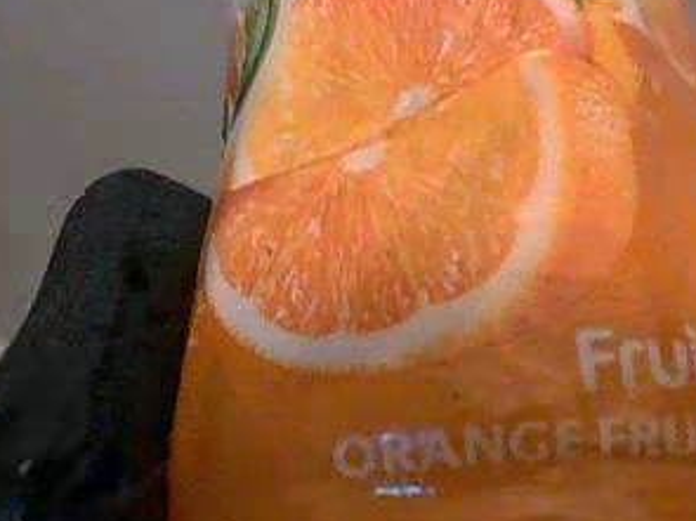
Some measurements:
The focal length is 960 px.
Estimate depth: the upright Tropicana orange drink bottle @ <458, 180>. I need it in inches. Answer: The camera is 2.5 inches from the upright Tropicana orange drink bottle @ <458, 180>.
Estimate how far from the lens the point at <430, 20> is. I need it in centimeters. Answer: It's 6.9 centimeters away.
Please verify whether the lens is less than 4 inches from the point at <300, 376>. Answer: yes
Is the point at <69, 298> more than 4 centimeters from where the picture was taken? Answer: yes
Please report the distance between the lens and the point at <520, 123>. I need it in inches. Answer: Estimated at 2.5 inches.
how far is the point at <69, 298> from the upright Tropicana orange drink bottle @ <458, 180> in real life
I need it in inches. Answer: About 1.1 inches, straight-line.
